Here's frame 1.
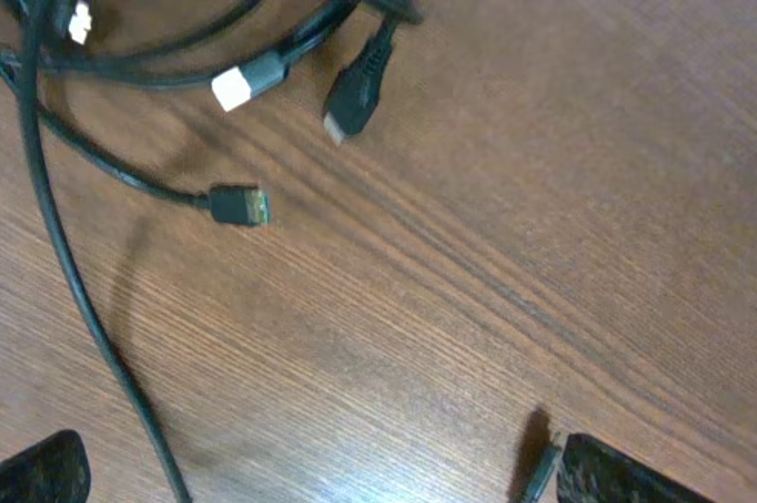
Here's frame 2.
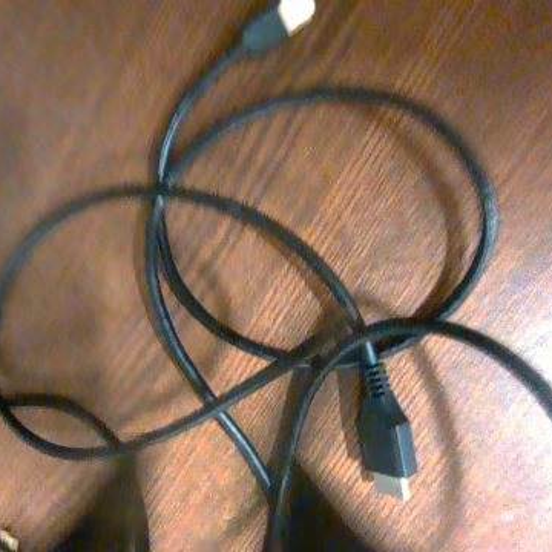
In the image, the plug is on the right.
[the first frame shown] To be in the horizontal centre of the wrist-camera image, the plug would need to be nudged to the right.
